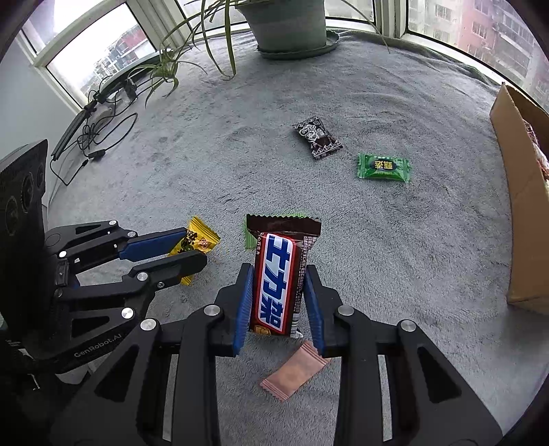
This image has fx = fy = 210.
camera distance: the pink sachet at (292, 372) less than the surface at (413, 66)? Return a boolean.
=> True
Distance of the surface at (220, 83) from camera < 70 centimetres? Return a boolean.
=> True
Tell me how far it is between the pink sachet at (292, 372) and the surface at (139, 363). In centimeters, please.
=> Somewhere around 10.6 centimetres.
Who is nearer to the camera, the surface at (329, 104) or the surface at (139, 363)?
=> Should be the surface at (139, 363).
i need the depth for the surface at (287, 145)
In centimeters, please.
=> The depth is 19.7 centimetres.
From where this photo was taken, how far away is the surface at (303, 183) in centimeters?
=> Around 17.5 centimetres.
